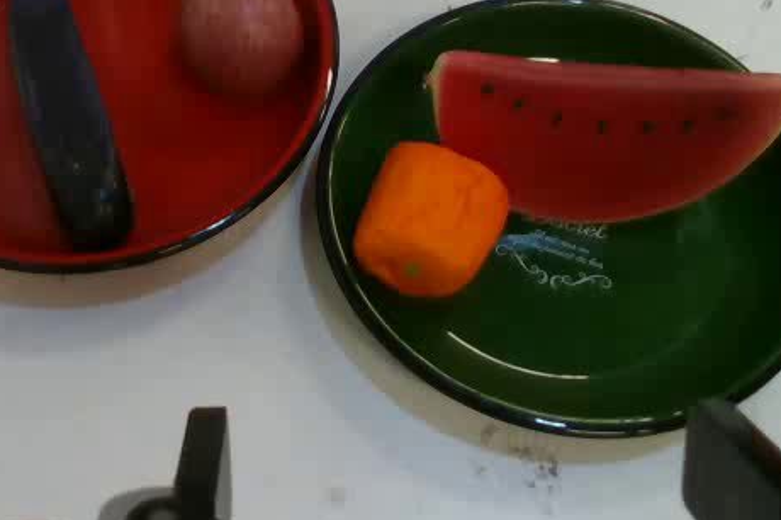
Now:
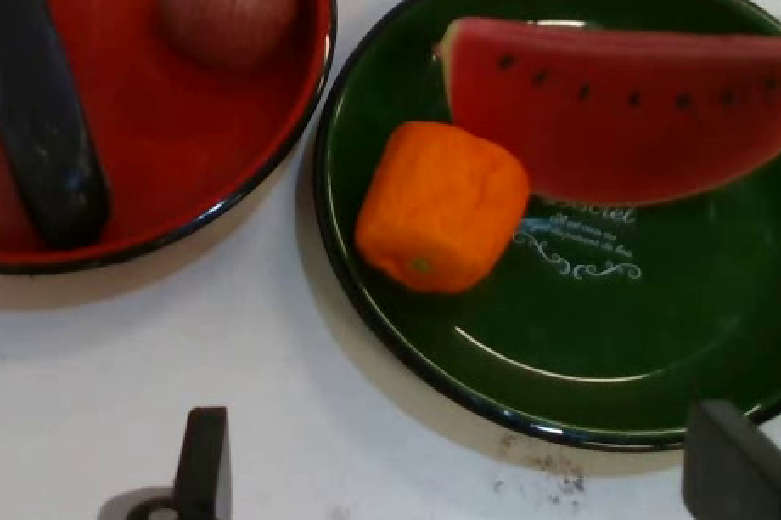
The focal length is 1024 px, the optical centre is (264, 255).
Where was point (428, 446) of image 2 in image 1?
[417, 433]
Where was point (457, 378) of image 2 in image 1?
[443, 370]
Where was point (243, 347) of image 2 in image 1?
[251, 343]
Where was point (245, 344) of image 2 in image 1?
[253, 340]
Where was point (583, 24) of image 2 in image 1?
[558, 59]
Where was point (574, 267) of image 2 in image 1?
[551, 277]
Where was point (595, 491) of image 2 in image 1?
[568, 477]
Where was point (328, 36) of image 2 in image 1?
[331, 67]
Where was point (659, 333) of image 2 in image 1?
[627, 337]
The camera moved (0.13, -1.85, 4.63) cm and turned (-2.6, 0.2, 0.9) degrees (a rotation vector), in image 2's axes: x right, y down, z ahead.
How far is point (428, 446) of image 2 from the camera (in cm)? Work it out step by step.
Same point in image 1: (417, 433)
Lens distortion: small
With the camera's turn undone = (417, 433) rotated by (2.6, -0.2, -0.9) degrees = (415, 383)
Disparity in y = 383 - 446 = -63 px
Pixels from centre = 383 - 255 = 128 px
Depth = (focal length * move down - pixels from centre * move ahead) / disparity = (1024 * (-1.85) - 128 * 4.63) / (-63) = (-1894.4 - 592.64) / (-63) = -2487.04 / (-63) = 39.5 cm
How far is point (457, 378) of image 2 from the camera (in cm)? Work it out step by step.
Same point in image 1: (443, 370)
Lens distortion: small
With the camera's turn undone = (443, 370) rotated by (2.6, -0.2, -0.9) degrees = (440, 320)
Disparity in y = 320 - 378 = -58 px
Pixels from centre = 320 - 255 = 65 px
Depth = (focal length * move down - pixels from centre * move ahead) / disparity = (1024 * (-1.85) - 65 * 4.63) / (-58) = (-1894.4 - 300.95) / (-58) = -2195.35 / (-58) = 37.9 cm
